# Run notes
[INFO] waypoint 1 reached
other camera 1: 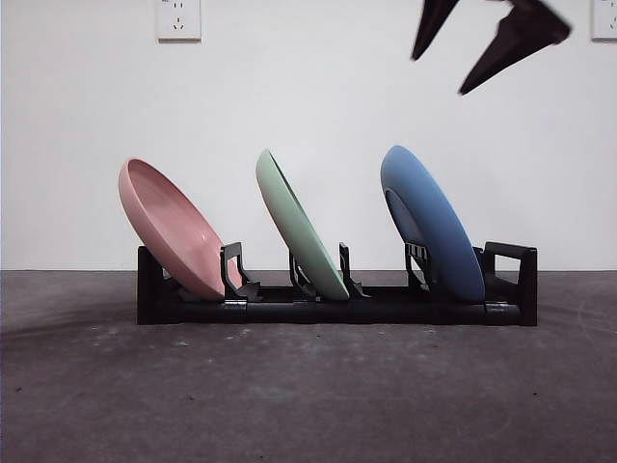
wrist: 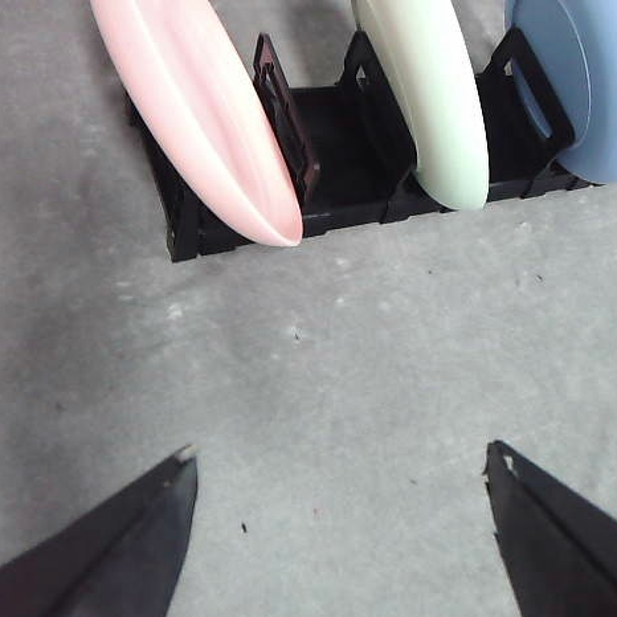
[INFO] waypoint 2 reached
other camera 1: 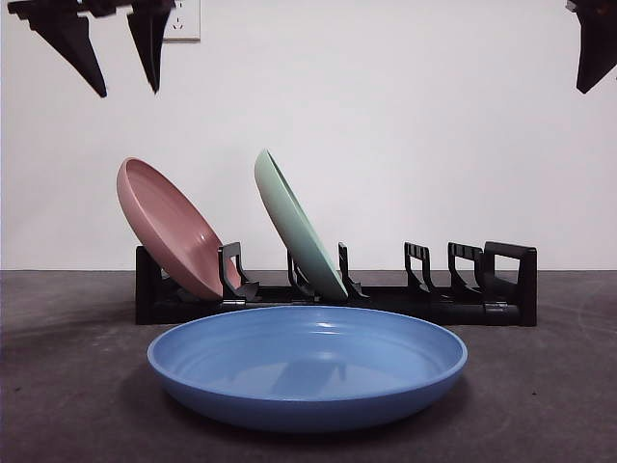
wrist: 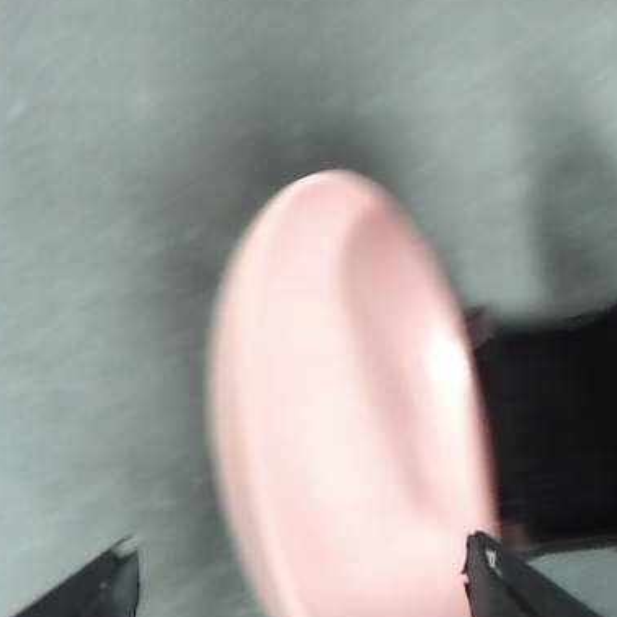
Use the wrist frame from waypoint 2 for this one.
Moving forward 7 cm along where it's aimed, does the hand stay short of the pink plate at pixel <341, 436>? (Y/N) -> Y
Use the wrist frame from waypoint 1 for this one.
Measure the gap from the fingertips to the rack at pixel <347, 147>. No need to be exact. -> 37 cm
